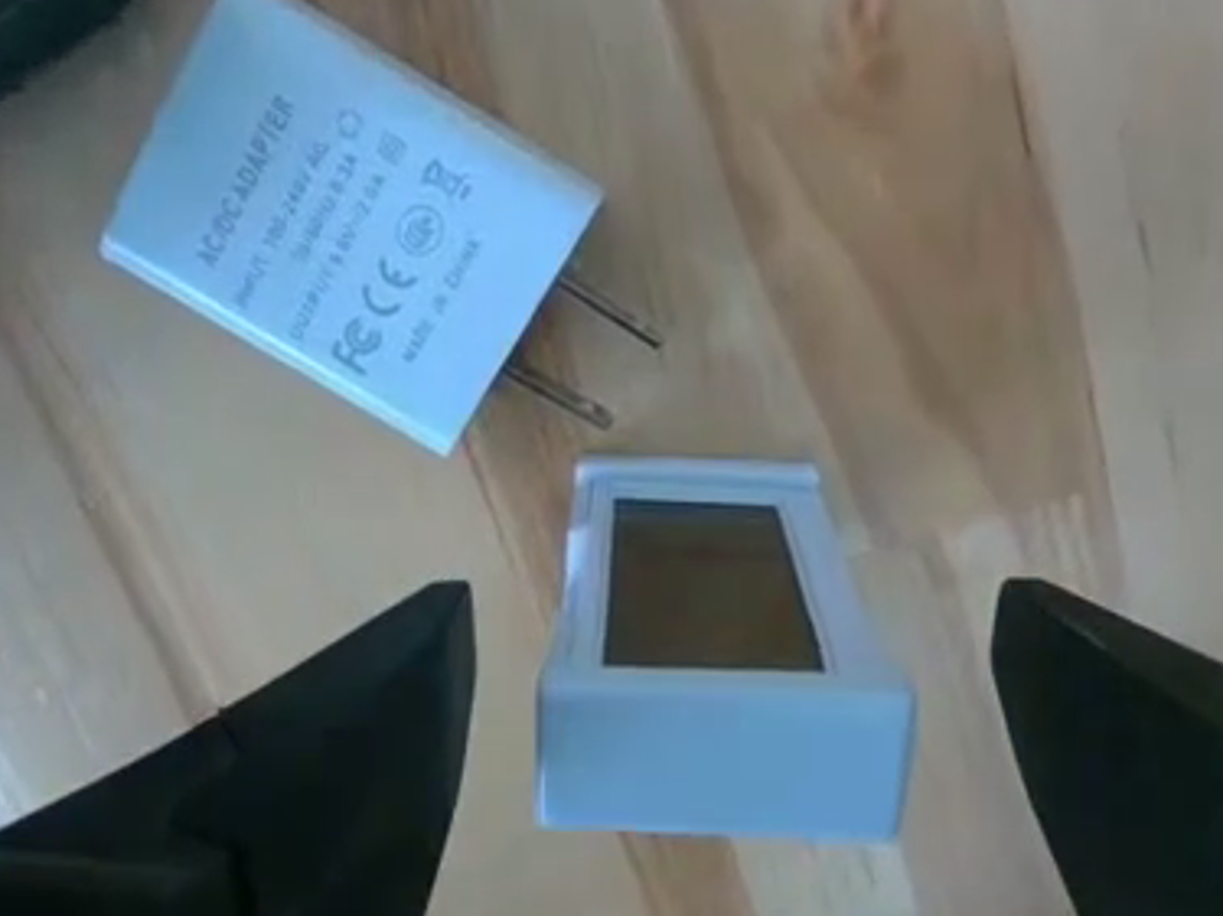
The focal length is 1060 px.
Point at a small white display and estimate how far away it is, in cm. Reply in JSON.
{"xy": [728, 643], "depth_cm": 10.2}
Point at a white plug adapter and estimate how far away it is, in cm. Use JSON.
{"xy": [350, 210], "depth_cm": 11.5}
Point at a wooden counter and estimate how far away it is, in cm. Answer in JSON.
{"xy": [1159, 229], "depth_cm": 14.2}
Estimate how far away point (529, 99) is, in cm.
13.5
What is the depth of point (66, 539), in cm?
15.3
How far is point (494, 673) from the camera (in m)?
0.161
